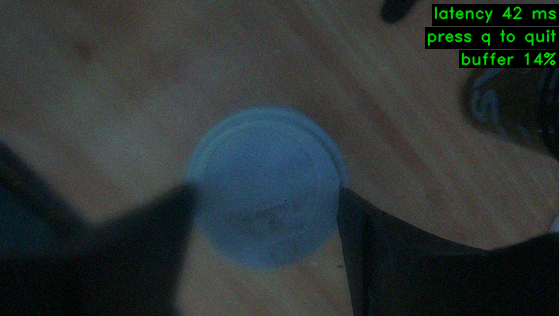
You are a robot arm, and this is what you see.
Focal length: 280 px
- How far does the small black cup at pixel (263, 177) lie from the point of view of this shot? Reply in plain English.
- Roughly 14.3 cm.
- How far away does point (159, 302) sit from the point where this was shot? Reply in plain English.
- Estimated at 10.4 cm.
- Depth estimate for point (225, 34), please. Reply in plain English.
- It's 22.9 cm away.
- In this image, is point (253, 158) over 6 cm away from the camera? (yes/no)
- yes
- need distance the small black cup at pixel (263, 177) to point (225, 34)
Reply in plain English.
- I get 14.5 cm.
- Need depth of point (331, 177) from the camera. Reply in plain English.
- It's about 14.0 cm away.
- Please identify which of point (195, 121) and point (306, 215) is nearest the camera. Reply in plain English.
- The closer one is point (306, 215).
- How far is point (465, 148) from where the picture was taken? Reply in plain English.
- Estimated at 24.3 cm.
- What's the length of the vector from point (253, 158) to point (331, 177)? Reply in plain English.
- It's about 4.0 cm.
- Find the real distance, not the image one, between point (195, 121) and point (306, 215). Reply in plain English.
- Close to 14.5 cm.
